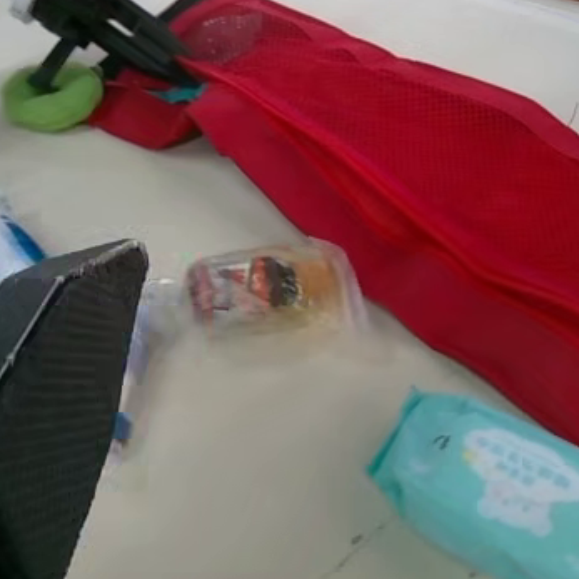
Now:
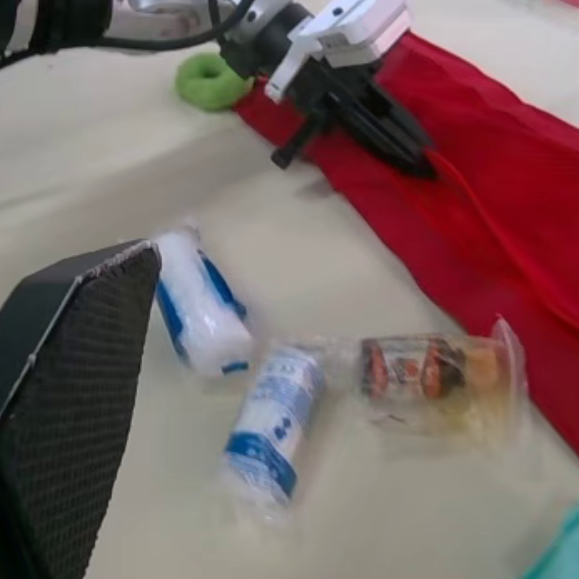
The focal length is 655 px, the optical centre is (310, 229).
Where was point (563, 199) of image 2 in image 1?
[384, 115]
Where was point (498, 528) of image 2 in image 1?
[343, 429]
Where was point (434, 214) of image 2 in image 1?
[260, 147]
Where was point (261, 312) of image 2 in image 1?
hidden
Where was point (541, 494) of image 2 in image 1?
[384, 389]
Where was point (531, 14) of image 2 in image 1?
out of view
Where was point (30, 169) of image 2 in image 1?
out of view
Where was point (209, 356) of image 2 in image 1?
hidden
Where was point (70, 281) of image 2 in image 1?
on the gripper
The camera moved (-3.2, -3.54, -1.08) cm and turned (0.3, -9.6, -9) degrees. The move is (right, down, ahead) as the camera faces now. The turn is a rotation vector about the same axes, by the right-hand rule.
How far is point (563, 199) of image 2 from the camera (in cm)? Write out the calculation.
In image 1: (384, 115)
Lens distortion: small
With the camera's turn undone = (384, 115) rotated by (-0.3, 9.6, 9) degrees = (515, 137)
Shift in y = 137 - 199 = -62 px
Pixels from centre = 137 - 229 = -92 px
Depth = (focal length · move down - pixels from centre · move ahead) / shift = (655 · (-3.54) - (-92) · (-1.08)) / (-62) = (-2318.7 - 99.36) / (-62) = -2418.06 / (-62) = 39.0 cm
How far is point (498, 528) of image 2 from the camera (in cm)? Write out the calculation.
In image 1: (343, 429)
Lens distortion: small
With the camera's turn undone = (343, 429) rotated by (-0.3, 9.6, 9) degrees = (422, 448)
Shift in y = 448 - 528 = -80 px
Pixels from centre = 448 - 229 = 219 px
Depth = (focal length · move down - pixels from centre · move ahead) / shift = (655 · (-3.54) - 219 · (-1.08)) / (-80) = (-2318.7 - (-236.52)) / (-80) = -2082.18 / (-80) = 26.0 cm
